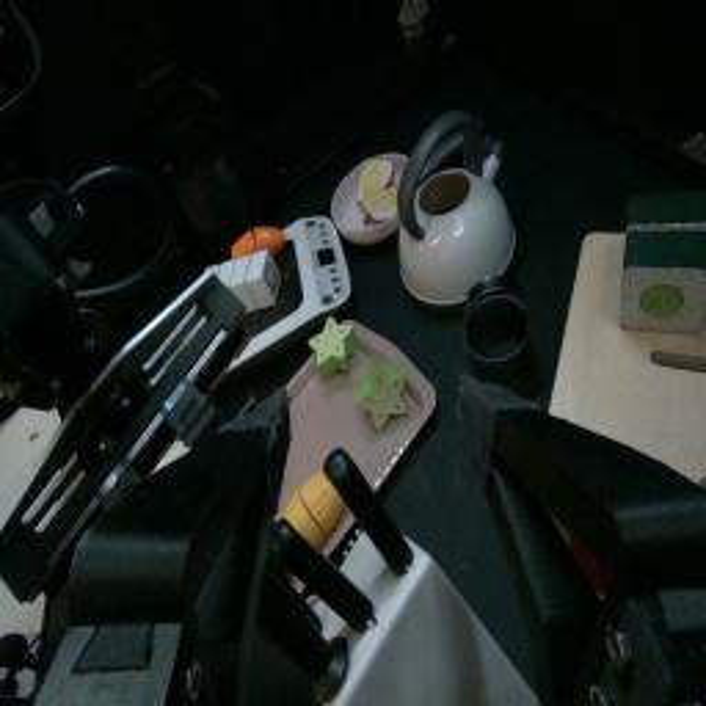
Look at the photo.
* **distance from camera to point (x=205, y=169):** 631 mm.
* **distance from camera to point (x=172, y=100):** 617 mm.
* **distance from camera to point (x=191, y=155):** 629 mm.
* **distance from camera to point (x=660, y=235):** 338 mm.
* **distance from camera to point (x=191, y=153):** 629 mm.
